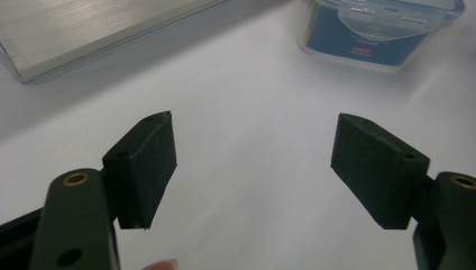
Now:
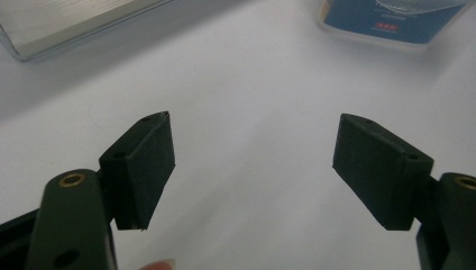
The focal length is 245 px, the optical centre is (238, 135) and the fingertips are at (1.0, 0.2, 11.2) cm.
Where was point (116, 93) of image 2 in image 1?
[112, 112]
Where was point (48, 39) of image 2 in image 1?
[49, 63]
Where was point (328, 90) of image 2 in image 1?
[311, 106]
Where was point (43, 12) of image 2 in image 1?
[45, 38]
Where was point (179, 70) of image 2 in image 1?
[172, 89]
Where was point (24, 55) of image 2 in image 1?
[25, 78]
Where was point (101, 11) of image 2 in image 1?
[100, 36]
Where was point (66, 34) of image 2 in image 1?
[67, 57]
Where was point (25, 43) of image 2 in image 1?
[27, 66]
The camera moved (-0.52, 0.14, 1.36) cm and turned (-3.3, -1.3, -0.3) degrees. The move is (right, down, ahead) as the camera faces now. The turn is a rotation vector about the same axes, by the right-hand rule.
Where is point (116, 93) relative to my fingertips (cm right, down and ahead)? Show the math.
Same point in image 1: (112, 112)
Lens distortion: small
With the camera's turn undone = (112, 112) rotated by (3.3, 1.3, 0.3) degrees = (118, 97)
Shift in y = 97 - 93 = 4 px, too small to triangulate
Depth: about 18.3 cm
Right of the camera = (x - centre x) * depth / focal length = (116 - 238) * 18.3 / 245 = -9.1 cm
Down from the camera = (y - centre y) * depth / focal length = (93 - 135) * 18.3 / 245 = -3.1 cm
From the fingertips = (right, down, depth) - fingertips = (-9.1, -3.1, 18.3) - (1.0, 0.2, 11.2) = (-10.1, -3.3, 7.1) cm
Between the fingers? no
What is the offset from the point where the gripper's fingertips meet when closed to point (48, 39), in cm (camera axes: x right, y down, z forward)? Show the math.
Same point in image 1: (49, 63)
Lens distortion: small
With the camera's turn undone = (49, 63) rotated by (3.3, 1.3, 0.3) degrees = (55, 48)
Shift in y = 48 - 39 = 9 px, too small to triangulate
Depth: about 18.9 cm
Right of the camera = (x - centre x) * depth / focal length = (48 - 238) * 18.9 / 245 = -14.7 cm
Down from the camera = (y - centre y) * depth / focal length = (39 - 135) * 18.9 / 245 = -7.4 cm
From the fingertips = (right, down, depth) - fingertips = (-14.7, -7.4, 18.9) - (1.0, 0.2, 11.2) = (-15.7, -7.6, 7.7) cm
Between the fingers? no
